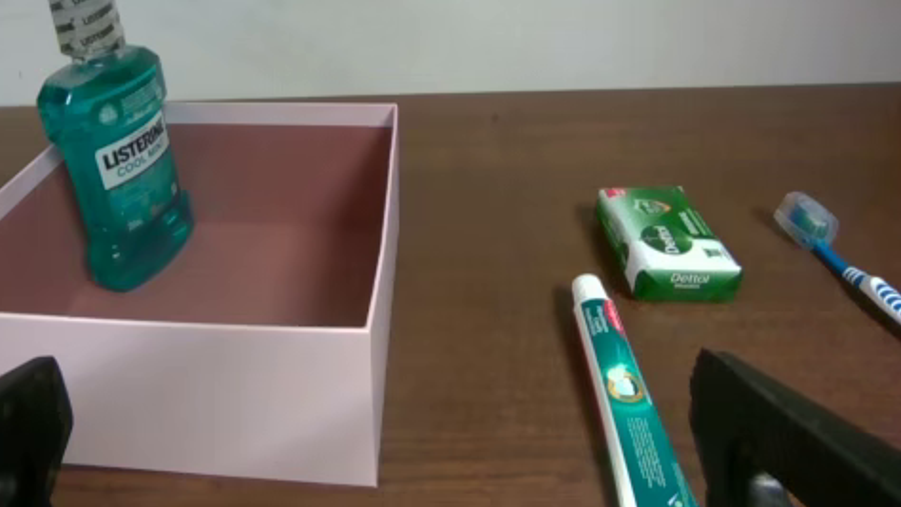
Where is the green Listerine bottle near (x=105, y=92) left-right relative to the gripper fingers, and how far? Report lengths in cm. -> 13.5 left
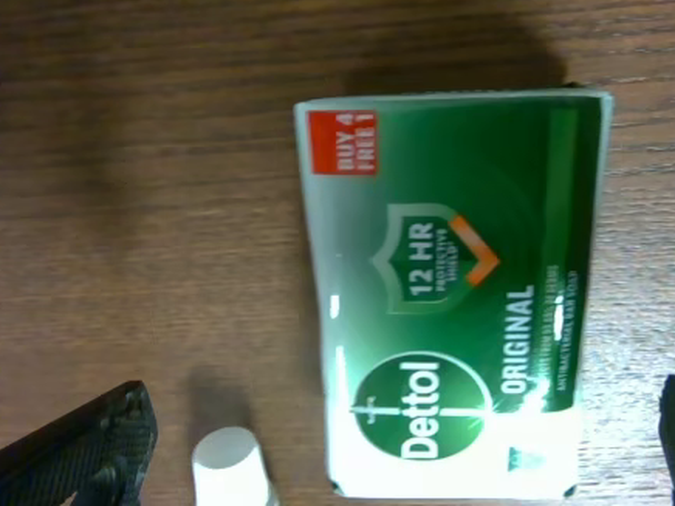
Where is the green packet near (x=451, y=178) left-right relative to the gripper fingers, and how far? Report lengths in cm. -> 1.0 right
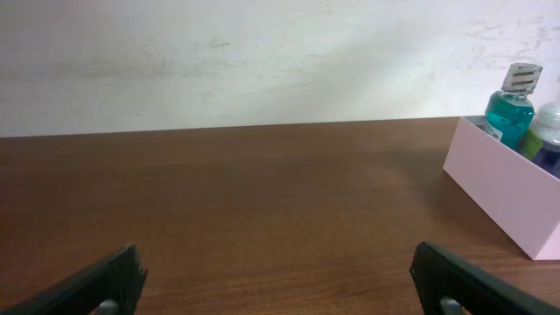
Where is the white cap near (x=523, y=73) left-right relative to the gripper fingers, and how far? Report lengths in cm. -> 29.6 right
